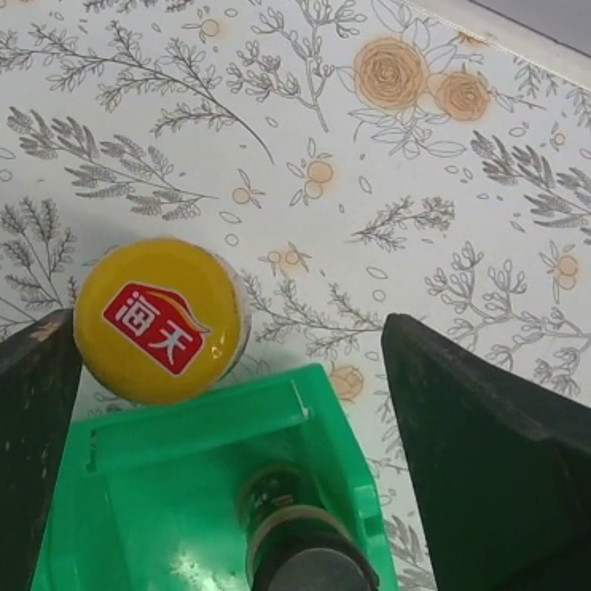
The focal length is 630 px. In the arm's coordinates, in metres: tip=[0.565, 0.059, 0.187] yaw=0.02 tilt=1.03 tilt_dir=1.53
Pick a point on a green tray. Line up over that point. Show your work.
Green tray: pixel (145, 540)
Spot straight below the gripper: (231, 328)
Error right in the picture: about -0.026 m
Error up in the picture: about -0.097 m
Picture right, in the arm's axes = (cos(yaw), sin(yaw)) = (cos(0.02), sin(0.02)) = (1.000, 0.020)
Picture up, in the arm's axes = (-sin(yaw), cos(yaw)) = (-0.020, 1.000)
Move = error right * picture right + error up * picture up = -0.026 * (1.000, 0.020) + (-0.097) * (-0.020, 1.000) = (-0.024, -0.098) m
New position = tip + move = (0.565, 0.059) + (-0.024, -0.098) = (0.541, -0.039) m
Distance to move = sqrt((-0.024)^2 + (-0.098)^2) = 0.101 m
Already lined up (within 0.02 m)? 0.101 >= 0.02, so no
